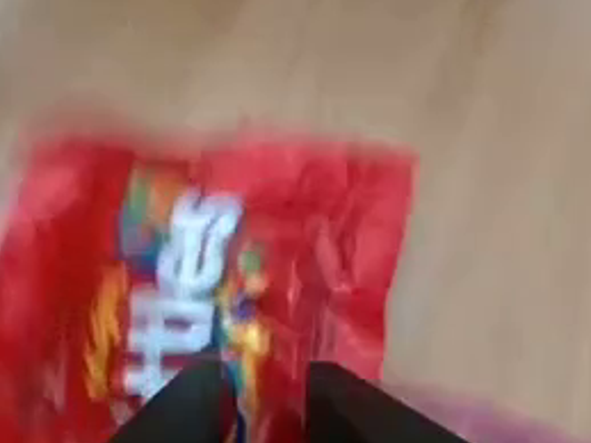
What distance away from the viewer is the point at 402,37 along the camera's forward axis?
0.564 feet

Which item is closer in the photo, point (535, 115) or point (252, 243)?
point (252, 243)

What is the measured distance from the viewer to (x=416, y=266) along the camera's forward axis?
0.140 meters

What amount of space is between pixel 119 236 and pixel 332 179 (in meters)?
0.039

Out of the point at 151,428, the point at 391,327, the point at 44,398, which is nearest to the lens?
the point at 151,428

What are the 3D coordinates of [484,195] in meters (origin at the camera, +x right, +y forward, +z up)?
(0.036, 0.150, 0.005)

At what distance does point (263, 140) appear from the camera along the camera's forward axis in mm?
153

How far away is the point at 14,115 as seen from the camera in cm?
15.2

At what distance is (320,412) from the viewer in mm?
94

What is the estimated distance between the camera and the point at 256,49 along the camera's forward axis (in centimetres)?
16.7

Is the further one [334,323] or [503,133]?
[503,133]

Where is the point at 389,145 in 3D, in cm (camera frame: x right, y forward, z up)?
(1.8, 15.5, 1.5)

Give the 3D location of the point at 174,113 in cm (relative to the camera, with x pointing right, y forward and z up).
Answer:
(-2.6, 15.5, 2.3)

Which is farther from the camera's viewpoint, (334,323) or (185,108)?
(185,108)

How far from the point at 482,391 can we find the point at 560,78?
0.076m

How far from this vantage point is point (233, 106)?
15.8cm

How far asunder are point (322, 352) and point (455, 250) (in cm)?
4.0

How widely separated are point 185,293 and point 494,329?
5.6cm

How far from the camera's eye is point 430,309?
13.5cm

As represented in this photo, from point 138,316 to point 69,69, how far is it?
0.232 ft

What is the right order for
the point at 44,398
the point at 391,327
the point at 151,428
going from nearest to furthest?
the point at 151,428, the point at 44,398, the point at 391,327

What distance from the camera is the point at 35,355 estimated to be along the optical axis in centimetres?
11.2
